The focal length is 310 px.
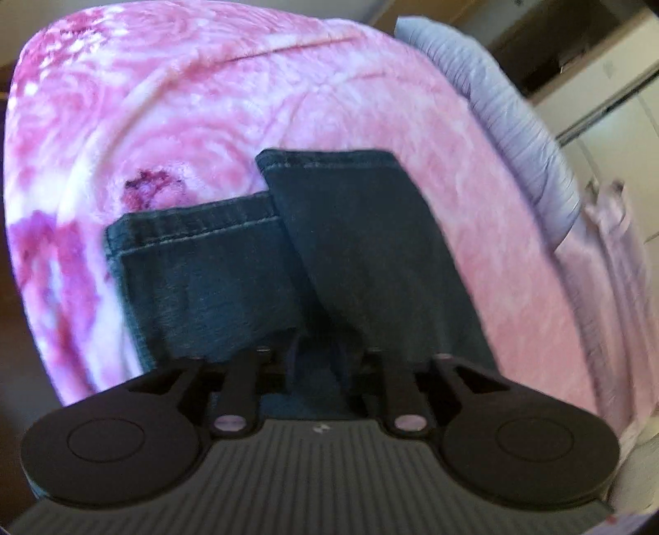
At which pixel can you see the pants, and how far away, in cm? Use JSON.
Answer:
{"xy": [214, 288], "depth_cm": 14.4}

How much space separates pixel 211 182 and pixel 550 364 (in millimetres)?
571

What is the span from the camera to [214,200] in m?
0.17

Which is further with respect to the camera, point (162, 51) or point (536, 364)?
point (536, 364)

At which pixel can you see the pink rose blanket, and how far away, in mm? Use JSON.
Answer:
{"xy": [205, 103], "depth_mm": 191}

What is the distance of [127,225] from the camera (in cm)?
12.7

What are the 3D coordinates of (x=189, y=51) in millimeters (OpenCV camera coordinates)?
(-103, -163, 183)

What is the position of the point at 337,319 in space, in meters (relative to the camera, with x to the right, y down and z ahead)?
(0.009, 0.034, 0.172)

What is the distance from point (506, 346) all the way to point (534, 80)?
3.96 m

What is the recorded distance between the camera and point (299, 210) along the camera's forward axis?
191 millimetres

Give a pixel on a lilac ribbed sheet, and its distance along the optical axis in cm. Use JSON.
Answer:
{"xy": [514, 115], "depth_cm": 55.2}

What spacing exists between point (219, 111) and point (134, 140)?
0.229 feet

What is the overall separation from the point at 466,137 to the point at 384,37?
0.26 meters

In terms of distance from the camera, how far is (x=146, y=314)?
0.12 metres

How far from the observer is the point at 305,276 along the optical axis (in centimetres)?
17.5

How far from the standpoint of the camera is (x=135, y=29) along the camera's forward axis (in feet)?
0.59

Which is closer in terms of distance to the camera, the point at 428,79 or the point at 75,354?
the point at 75,354

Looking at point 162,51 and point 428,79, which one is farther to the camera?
point 428,79

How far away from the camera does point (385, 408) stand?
0.216 ft

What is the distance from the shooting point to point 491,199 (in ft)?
1.54
